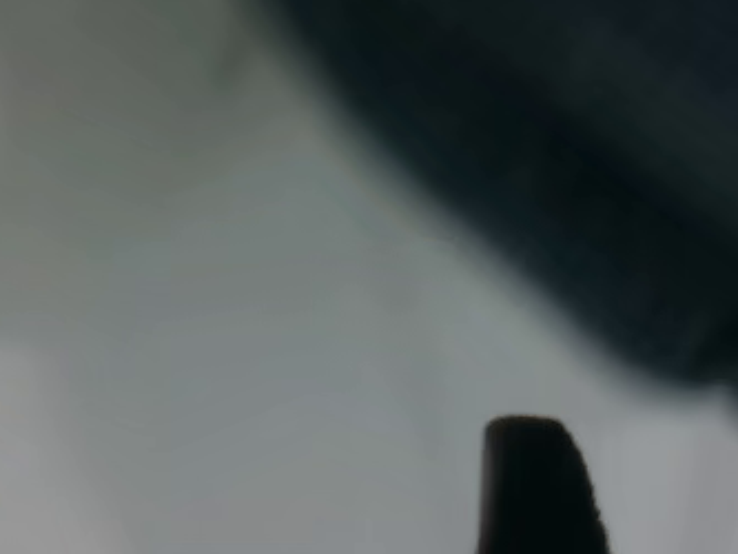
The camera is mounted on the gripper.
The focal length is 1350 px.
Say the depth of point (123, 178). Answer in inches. Roughly 6.1 in from the viewpoint.
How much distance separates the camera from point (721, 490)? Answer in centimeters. 19.2 cm, roughly.
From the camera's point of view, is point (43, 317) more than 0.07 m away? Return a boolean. true
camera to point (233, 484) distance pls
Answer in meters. Roughly 0.174 m.
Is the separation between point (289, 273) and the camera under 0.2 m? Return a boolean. true
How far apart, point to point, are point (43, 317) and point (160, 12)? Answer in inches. ~1.5 in
